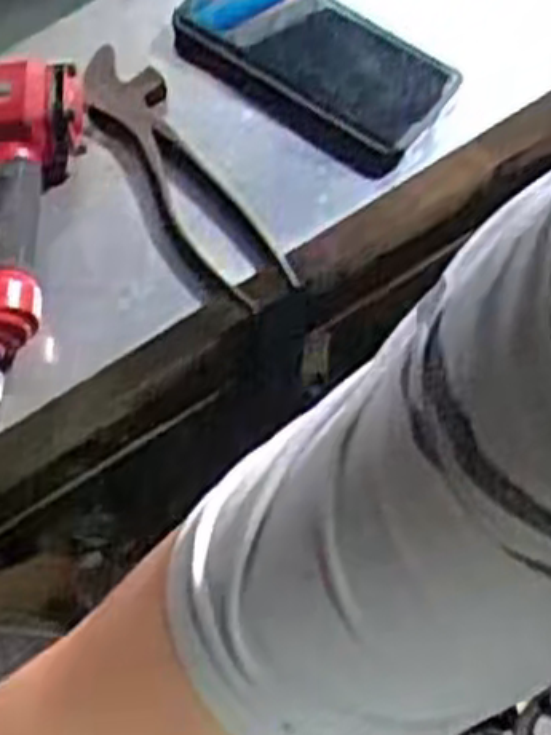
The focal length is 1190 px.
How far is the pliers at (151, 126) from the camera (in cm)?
69.7
